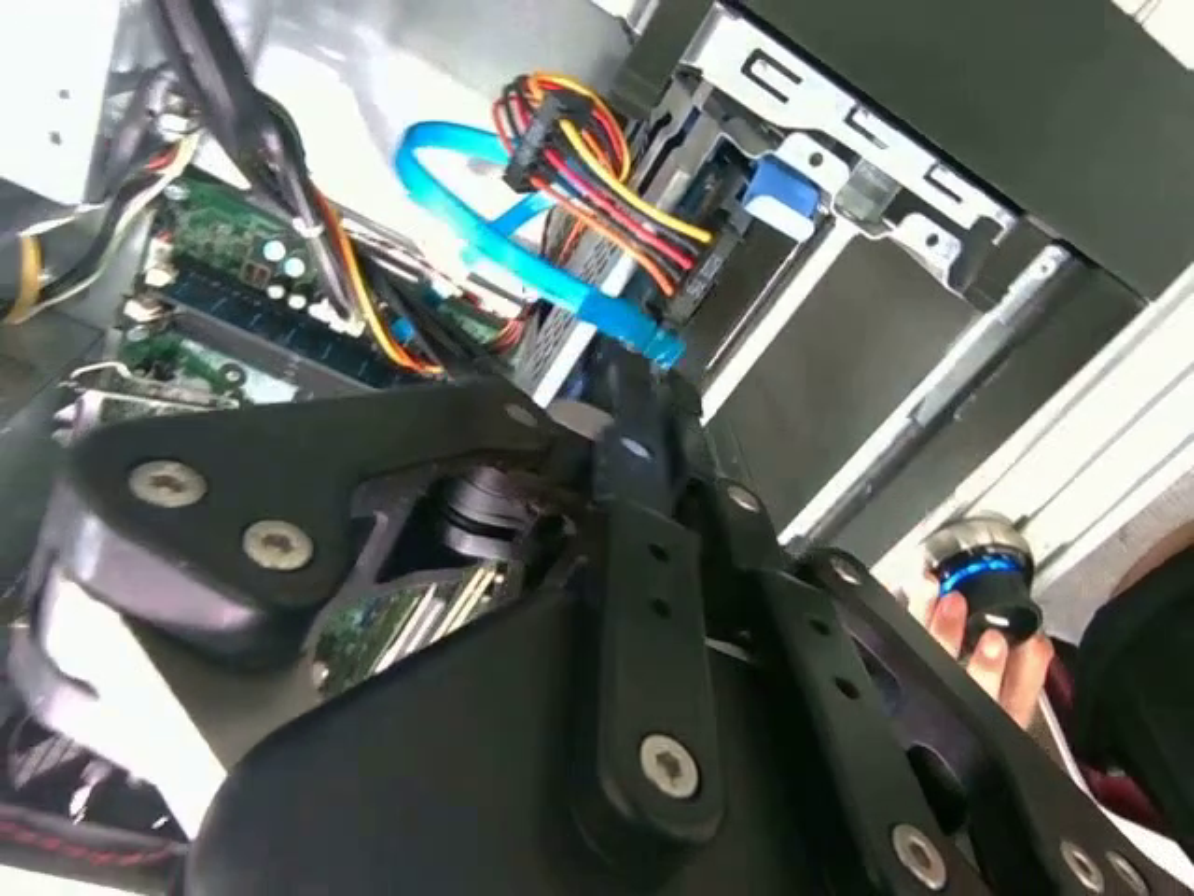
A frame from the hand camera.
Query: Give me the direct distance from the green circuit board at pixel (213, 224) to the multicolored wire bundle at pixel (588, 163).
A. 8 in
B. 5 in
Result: A.
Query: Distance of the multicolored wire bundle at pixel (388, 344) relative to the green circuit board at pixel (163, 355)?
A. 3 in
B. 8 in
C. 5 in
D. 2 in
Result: C.
